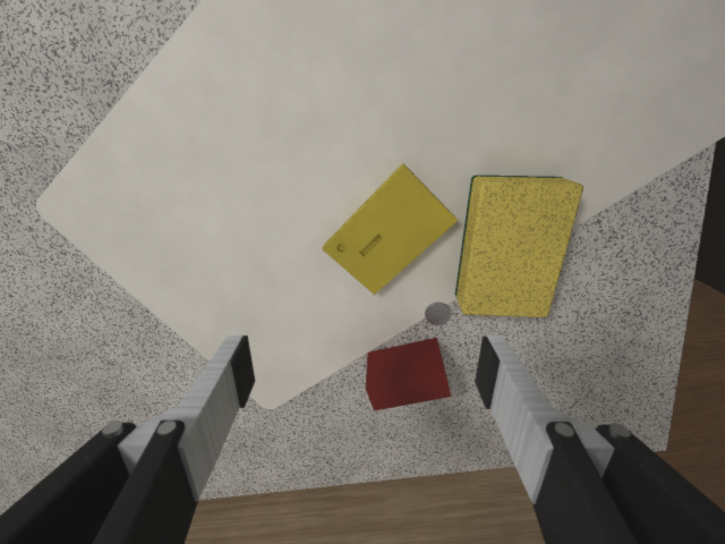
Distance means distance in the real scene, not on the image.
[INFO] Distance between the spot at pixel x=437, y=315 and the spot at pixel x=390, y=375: 69mm
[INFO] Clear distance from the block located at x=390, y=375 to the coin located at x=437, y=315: 15mm
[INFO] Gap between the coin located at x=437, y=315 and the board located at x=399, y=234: 46mm
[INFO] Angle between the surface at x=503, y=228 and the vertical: 90°
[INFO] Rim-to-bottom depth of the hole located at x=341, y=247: 3mm
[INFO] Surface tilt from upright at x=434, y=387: 90°
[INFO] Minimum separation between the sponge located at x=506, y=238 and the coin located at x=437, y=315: 12mm
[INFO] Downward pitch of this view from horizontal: 65°
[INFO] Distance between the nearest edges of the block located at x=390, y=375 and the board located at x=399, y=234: 65mm
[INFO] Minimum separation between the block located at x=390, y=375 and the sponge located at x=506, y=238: 46mm
